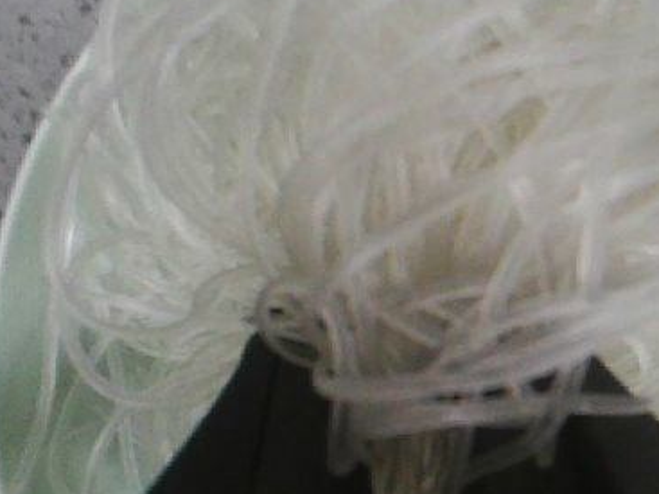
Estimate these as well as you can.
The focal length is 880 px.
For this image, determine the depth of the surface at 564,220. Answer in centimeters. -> Close to 10.3 cm.
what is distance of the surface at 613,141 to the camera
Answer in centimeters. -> Looks like 10.6 cm.
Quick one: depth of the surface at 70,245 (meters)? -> The camera is 0.151 m from the surface at 70,245.
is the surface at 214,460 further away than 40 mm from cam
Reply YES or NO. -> YES
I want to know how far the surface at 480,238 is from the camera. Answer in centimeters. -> Estimated at 10.4 cm.
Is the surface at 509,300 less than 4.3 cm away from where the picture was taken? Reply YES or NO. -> NO
